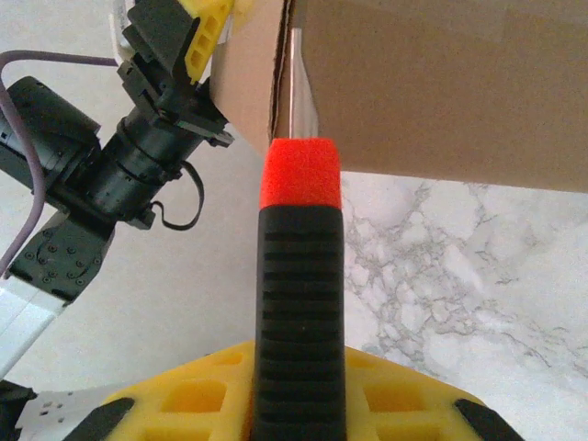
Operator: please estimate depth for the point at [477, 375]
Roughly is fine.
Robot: Roughly 9 inches from the viewpoint.
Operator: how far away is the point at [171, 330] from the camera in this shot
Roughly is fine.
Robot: Approximately 28 inches.
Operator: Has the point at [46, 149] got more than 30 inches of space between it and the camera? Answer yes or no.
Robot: No.
